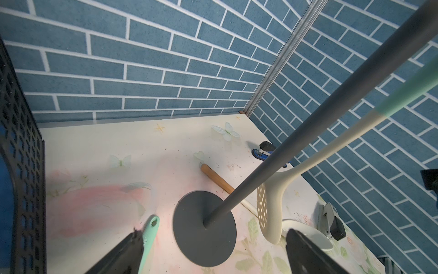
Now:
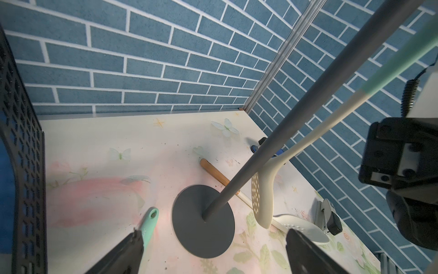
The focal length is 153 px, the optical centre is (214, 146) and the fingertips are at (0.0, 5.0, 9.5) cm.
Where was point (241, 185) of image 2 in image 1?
[246, 194]
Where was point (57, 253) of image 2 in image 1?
[56, 265]
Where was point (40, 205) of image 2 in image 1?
[40, 216]
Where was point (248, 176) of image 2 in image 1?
[254, 186]
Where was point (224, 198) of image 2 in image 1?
[227, 206]
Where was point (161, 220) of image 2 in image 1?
[162, 228]
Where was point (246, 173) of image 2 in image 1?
[253, 182]
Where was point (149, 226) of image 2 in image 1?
[149, 235]
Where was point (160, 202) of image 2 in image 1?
[160, 209]
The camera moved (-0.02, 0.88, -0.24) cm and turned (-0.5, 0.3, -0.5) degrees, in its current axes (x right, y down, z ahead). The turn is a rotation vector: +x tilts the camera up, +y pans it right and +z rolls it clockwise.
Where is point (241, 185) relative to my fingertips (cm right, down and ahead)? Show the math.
Match in image 1: (246, 194)
Lens distortion: small
Corrected for the turn = (246, 194) rotated by (0.5, -0.3, 0.5) degrees = (245, 193)
Parallax in y = 193 - 185 = 8 px, too small to triangulate
Depth ≈ 23.0 cm
Right of the camera ≈ 4.1 cm
Down from the camera ≈ 5.4 cm
Offset = (right, down, depth) - fingertips = (4.1, 5.4, 23.0) - (0.0, 5.0, 9.5) = (4.1, 0.4, 13.5) cm
Would the fingertips close on that exact spot? no
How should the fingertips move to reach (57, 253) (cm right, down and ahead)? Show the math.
Match in image 1: (56, 265)
Lens distortion: small
Corrected for the turn = (56, 265) rotated by (0.5, -0.3, 0.5) degrees = (54, 262)
Parallax in y = 262 - 253 = 9 px, too small to triangulate
Depth ≈ 20.3 cm
Right of the camera ≈ -20.9 cm
Down from the camera ≈ 13.2 cm
Offset = (right, down, depth) - fingertips = (-20.9, 13.2, 20.3) - (0.0, 5.0, 9.5) = (-20.9, 8.2, 10.8) cm
Would the fingertips close on that exact spot? no
